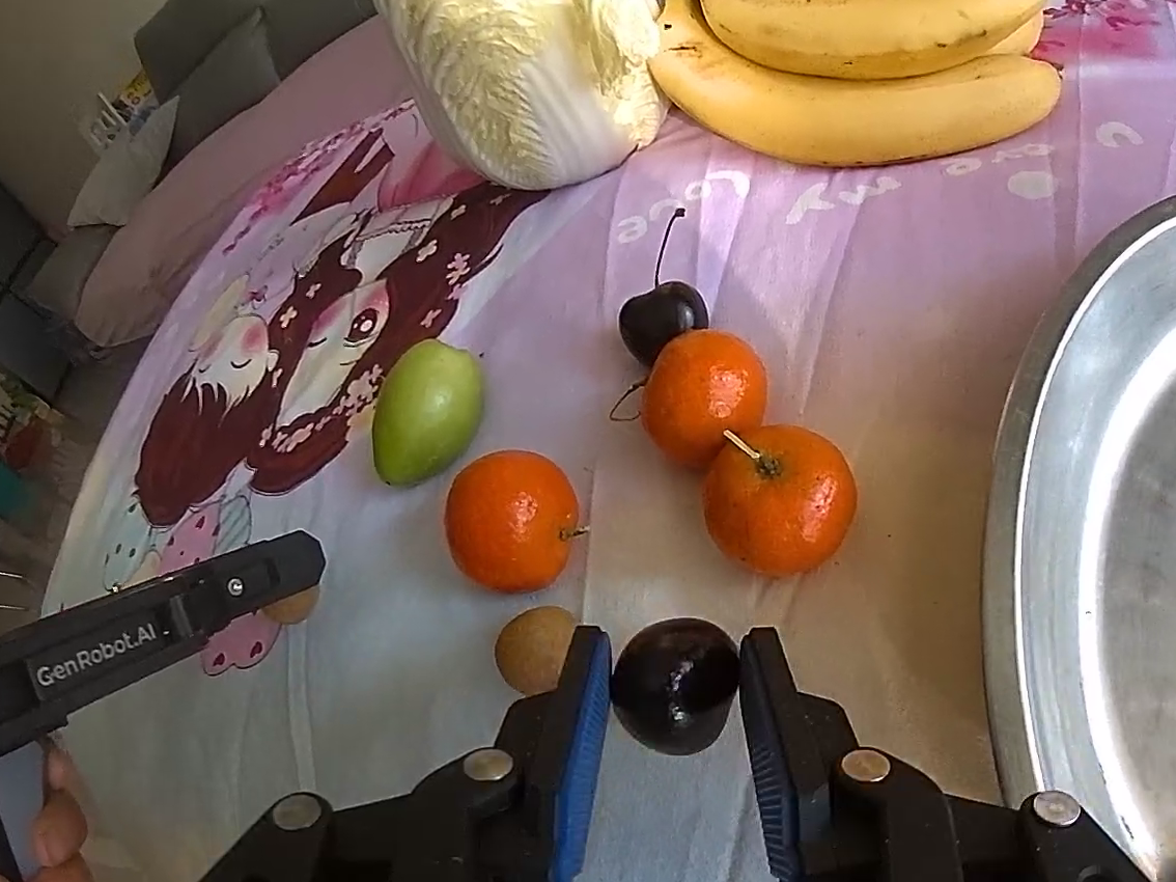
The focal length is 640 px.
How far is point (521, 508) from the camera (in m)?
0.17
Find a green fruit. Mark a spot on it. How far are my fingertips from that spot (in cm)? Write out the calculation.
Where the fingertips would meet: at (672, 652), depth ≈ 12.9 cm
Green fruit: at (427, 412), depth ≈ 20.4 cm
Ahead = object depth - fingertip depth = 20.4 - 12.9 = 7.5 cm
Right of the fingertips ≈ -8.2 cm
Down from the fingertips ≈ -5.8 cm
Straight-line distance = √(ahead² + right² + down²) = √(7.5² + (-8.2)² + (-5.8)²) = 12.5 cm
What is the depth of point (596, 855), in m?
0.14
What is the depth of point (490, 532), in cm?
16.4
